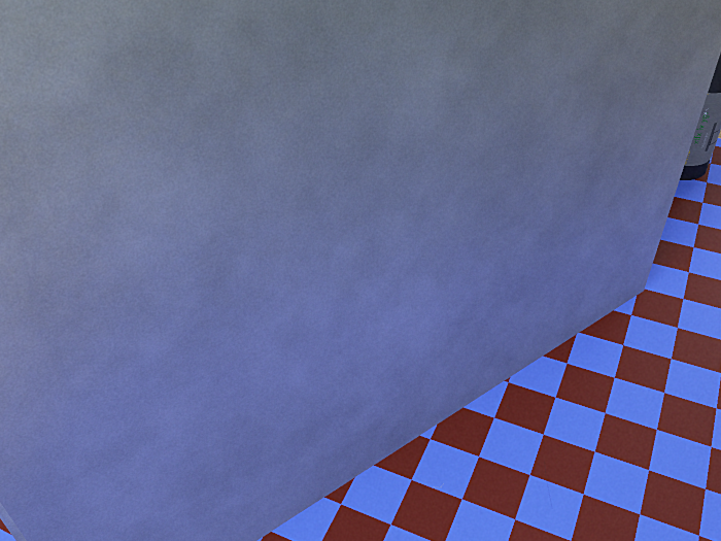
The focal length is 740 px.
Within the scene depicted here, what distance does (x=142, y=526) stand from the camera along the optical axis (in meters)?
0.334

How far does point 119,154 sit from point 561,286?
12.11 inches

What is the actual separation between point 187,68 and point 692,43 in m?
0.289

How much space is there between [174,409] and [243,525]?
0.113m

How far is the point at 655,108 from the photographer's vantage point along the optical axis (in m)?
0.406

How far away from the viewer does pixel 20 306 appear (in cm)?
23.3

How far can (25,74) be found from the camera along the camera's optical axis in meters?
0.196

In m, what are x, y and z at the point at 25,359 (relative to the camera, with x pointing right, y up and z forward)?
(-0.113, -0.030, 0.245)

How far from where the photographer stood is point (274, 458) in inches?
14.50

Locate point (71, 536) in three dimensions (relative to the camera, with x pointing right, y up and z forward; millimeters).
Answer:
(-122, -113, 308)

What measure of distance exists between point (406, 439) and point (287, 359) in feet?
0.464

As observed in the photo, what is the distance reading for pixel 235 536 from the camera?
386mm

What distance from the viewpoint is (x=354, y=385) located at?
0.376 m

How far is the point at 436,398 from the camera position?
437mm

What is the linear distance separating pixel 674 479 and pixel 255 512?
0.238m

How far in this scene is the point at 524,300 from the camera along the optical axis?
437 millimetres

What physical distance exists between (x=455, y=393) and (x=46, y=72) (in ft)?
1.034

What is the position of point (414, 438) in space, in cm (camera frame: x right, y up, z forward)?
(3.3, -10.3, 44.9)
